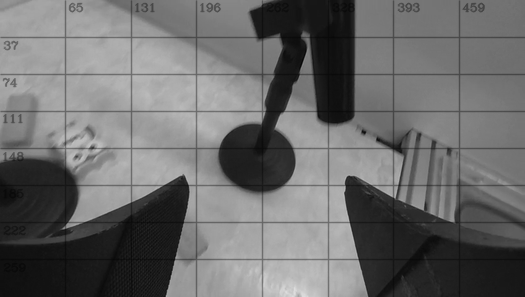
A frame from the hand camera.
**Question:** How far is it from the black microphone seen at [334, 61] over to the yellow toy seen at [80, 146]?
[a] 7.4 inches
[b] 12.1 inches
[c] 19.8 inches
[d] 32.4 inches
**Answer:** b

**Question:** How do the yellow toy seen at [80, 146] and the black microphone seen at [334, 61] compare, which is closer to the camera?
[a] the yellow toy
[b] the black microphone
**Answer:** b

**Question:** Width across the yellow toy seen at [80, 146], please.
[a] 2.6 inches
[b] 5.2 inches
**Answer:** a

